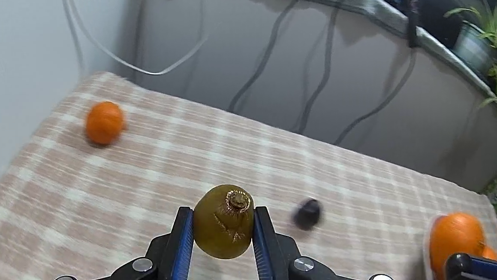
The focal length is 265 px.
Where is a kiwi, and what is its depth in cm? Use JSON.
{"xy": [223, 222], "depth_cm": 11.1}
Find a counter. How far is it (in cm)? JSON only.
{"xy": [34, 247], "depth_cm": 13.6}
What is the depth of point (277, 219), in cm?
21.7
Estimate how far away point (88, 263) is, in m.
0.145
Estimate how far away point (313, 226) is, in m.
0.220
